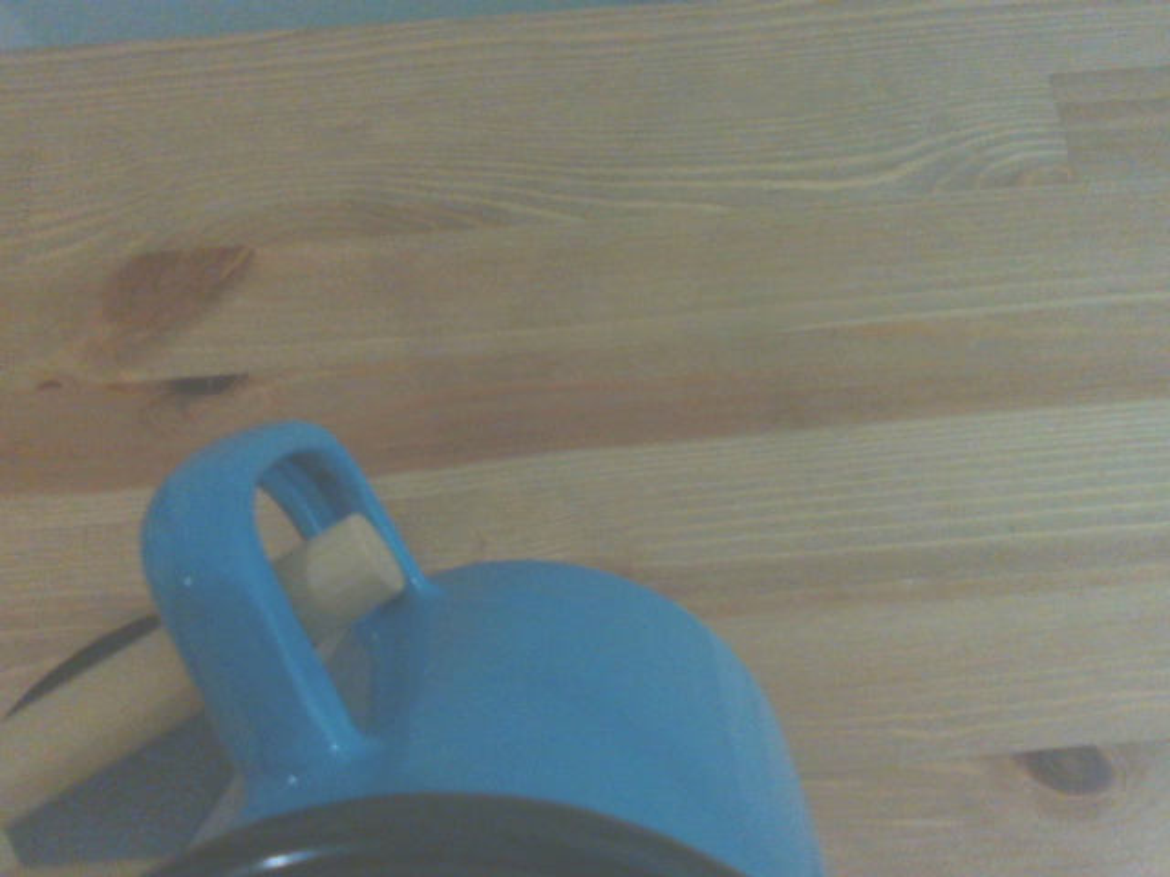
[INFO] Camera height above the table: 338mm
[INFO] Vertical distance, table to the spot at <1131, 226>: 0mm
